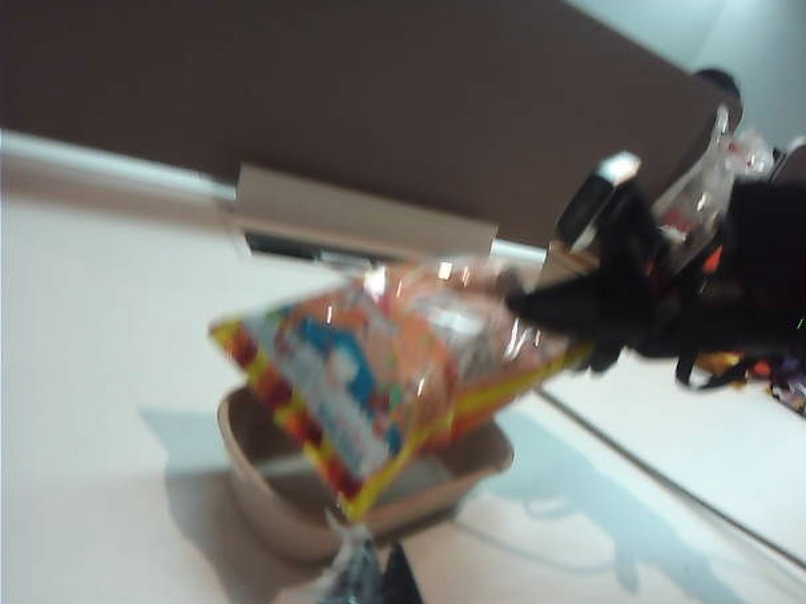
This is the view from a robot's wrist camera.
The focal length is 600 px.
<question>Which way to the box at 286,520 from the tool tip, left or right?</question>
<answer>left</answer>
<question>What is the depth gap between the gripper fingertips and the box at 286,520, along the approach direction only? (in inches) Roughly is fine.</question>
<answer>6 in</answer>
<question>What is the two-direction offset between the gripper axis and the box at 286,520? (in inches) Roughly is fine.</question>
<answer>3 in left; 6 in down</answer>
